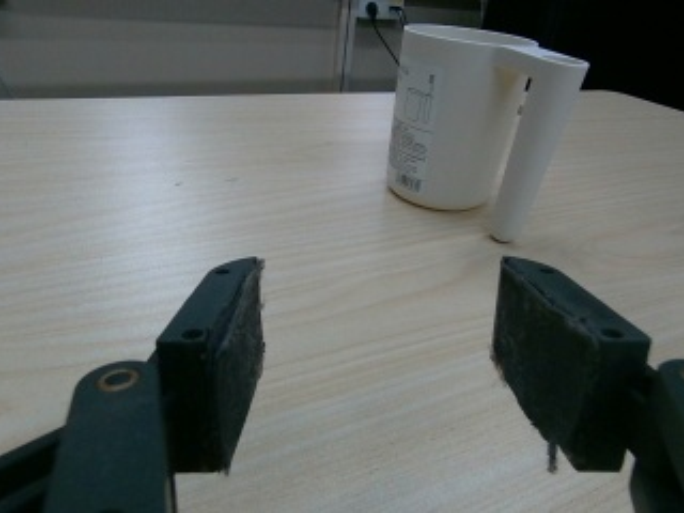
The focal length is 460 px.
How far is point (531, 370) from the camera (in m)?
0.086
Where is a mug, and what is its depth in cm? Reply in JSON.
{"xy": [462, 118], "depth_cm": 24.4}
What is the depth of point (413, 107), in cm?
25.2
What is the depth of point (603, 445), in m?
0.072
